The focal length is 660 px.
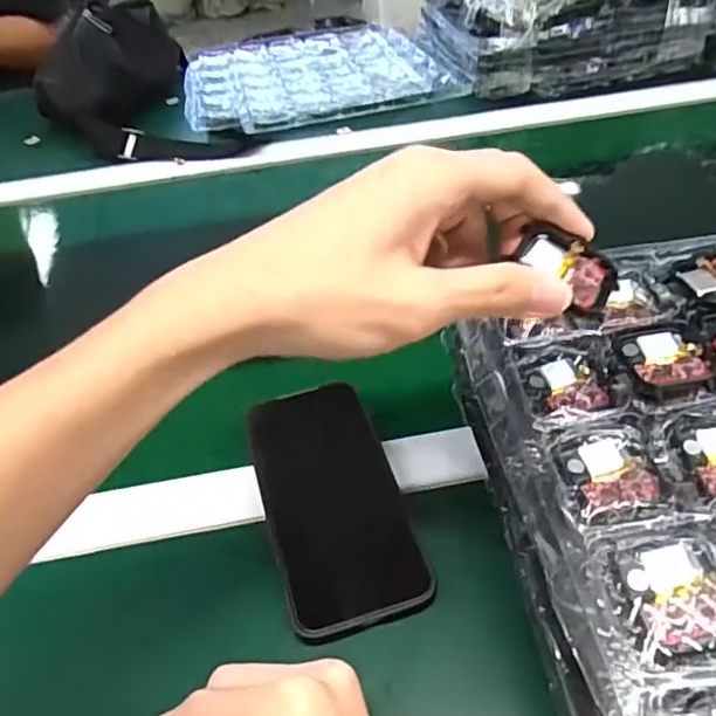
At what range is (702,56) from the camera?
789mm

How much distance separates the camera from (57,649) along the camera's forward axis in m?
0.357

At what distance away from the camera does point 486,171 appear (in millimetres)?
260

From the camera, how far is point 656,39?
2.502ft

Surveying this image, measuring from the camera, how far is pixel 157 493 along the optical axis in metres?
0.393

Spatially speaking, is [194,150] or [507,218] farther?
[194,150]

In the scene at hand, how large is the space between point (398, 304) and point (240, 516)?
200mm

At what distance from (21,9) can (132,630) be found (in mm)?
1036

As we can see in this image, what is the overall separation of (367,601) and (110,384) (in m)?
0.192

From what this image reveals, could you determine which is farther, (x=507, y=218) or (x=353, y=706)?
(x=507, y=218)

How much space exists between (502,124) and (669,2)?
215 millimetres

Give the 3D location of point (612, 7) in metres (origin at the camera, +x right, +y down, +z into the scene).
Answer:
(0.280, -0.385, 0.727)

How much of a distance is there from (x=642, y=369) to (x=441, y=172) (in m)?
0.137

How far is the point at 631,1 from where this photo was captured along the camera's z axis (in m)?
0.727

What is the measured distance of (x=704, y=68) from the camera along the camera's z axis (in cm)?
79.8

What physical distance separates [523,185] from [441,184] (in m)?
0.045

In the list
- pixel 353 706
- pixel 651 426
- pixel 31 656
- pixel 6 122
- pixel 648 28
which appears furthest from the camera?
pixel 6 122

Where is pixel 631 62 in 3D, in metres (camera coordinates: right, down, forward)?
(0.322, -0.348, 0.780)

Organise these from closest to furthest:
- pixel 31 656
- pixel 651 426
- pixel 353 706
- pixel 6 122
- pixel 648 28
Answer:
pixel 353 706, pixel 651 426, pixel 31 656, pixel 648 28, pixel 6 122

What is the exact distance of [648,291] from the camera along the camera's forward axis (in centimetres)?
36.3

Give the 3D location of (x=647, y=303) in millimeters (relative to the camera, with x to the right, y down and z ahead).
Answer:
(158, -30, 360)

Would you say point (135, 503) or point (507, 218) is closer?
point (507, 218)

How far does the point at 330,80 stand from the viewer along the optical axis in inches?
30.68
